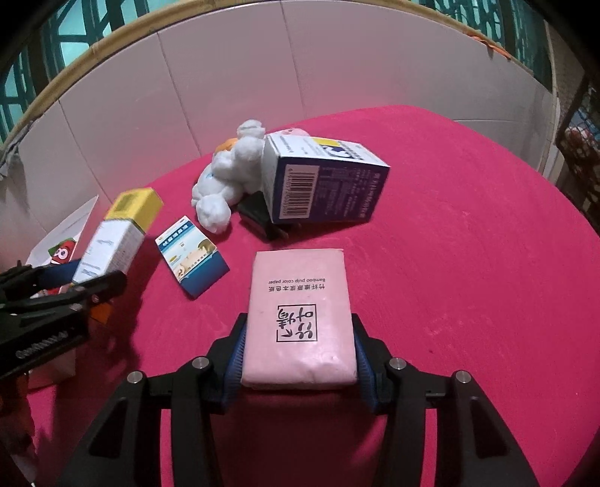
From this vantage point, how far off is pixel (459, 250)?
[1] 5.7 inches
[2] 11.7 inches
1
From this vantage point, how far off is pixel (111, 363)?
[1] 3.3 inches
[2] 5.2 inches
2
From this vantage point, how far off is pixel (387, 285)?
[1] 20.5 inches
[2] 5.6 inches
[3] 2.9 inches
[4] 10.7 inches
2
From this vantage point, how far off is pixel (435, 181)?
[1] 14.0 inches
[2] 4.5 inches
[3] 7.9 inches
3
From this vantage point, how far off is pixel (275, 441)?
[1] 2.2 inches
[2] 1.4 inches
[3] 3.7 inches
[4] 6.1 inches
3
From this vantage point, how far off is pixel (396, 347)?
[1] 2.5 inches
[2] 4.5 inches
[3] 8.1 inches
2
